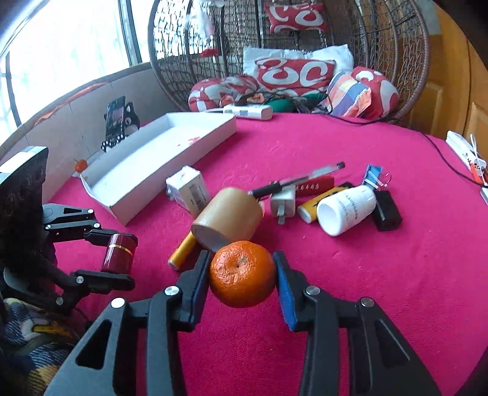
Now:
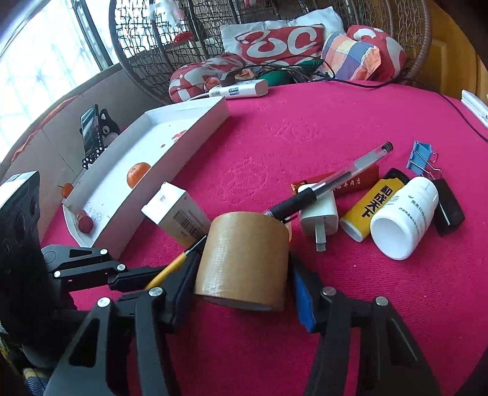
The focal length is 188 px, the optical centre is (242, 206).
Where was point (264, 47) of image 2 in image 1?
[278, 75]
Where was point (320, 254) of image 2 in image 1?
[280, 227]
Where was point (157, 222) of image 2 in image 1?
[177, 189]
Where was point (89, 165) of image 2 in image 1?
[107, 148]
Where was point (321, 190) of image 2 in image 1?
[286, 184]
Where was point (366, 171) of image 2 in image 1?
[322, 178]
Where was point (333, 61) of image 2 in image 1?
[334, 97]
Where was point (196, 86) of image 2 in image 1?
[213, 101]
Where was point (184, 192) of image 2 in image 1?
[199, 173]
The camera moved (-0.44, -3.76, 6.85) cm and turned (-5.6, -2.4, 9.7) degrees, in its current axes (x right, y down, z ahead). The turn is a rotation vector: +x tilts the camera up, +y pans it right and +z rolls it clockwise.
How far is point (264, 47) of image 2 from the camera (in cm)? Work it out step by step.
In image 1: (278, 75)
Lens distortion: too large to triangulate
Estimated depth ≈ 55.6 cm
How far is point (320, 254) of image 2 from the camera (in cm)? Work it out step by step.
In image 1: (280, 227)
Lens distortion: too large to triangulate
Estimated depth ≈ 11.9 cm
